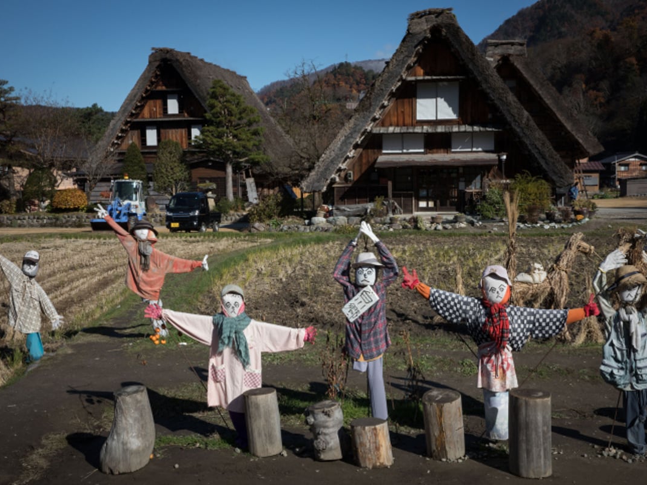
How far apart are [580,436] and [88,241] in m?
19.2

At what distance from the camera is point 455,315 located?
5.94m

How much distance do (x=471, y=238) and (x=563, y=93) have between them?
59546 mm

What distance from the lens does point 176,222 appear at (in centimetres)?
2424

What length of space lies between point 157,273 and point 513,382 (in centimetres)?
524

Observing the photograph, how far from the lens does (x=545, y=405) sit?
16.4 feet

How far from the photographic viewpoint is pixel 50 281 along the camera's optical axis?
48.7ft

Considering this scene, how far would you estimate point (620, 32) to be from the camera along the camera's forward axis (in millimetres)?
77008

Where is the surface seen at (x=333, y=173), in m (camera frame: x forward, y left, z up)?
(23.39, -0.35, 2.45)

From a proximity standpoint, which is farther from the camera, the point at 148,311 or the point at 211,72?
the point at 211,72

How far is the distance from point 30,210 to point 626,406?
108ft

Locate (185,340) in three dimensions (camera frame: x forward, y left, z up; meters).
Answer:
(9.40, 1.97, -1.40)

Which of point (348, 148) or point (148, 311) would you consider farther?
point (348, 148)

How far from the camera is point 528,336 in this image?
5.80 m

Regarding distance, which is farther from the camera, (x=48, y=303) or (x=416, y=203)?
(x=416, y=203)

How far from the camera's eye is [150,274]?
29.8 feet

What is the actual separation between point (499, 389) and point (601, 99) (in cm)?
7244

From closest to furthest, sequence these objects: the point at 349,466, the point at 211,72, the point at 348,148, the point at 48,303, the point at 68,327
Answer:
the point at 349,466 → the point at 48,303 → the point at 68,327 → the point at 348,148 → the point at 211,72

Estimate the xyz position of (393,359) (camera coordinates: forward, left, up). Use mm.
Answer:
(8336, -894, -1492)

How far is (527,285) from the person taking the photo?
8835mm

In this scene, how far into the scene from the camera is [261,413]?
18.0 feet

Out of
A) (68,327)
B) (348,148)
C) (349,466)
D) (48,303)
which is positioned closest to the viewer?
(349,466)

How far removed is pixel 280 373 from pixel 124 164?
91.1 feet
